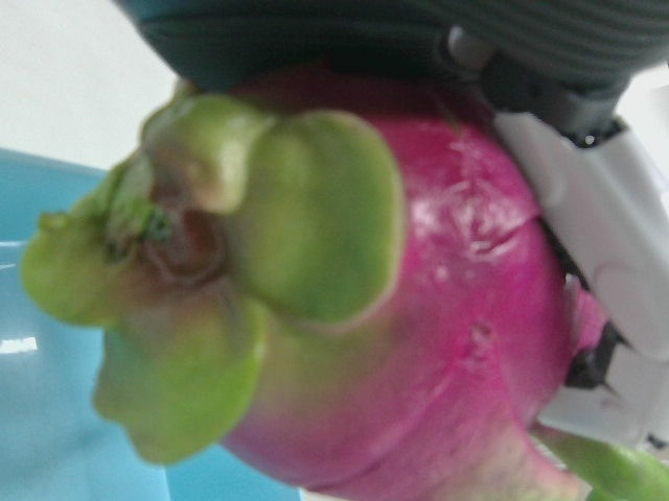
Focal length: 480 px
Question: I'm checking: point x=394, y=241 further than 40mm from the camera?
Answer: Yes.

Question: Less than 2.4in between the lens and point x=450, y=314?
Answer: No.

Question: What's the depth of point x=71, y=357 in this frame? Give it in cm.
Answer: The depth is 30cm.

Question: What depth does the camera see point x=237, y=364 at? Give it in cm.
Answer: Around 8cm.

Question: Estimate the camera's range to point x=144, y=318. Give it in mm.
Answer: About 82mm from the camera.

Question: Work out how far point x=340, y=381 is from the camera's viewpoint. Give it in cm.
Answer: 8cm.

